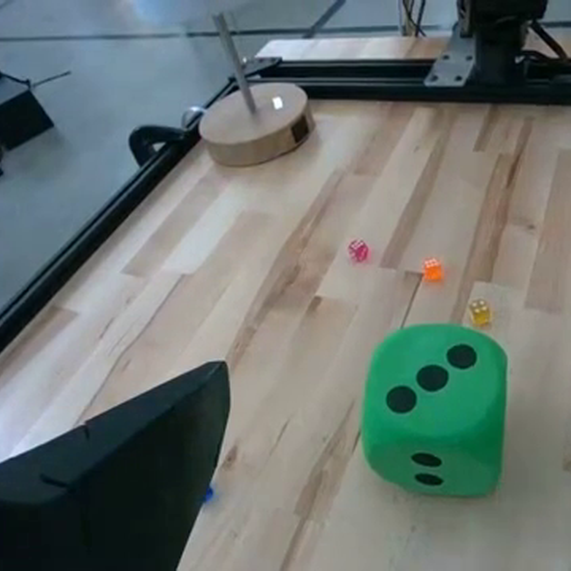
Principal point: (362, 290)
Vector, fingertips to the bright green die, camera axes x right, y down, z forward, centimeters.

(2.7, 4.6, 16.4)

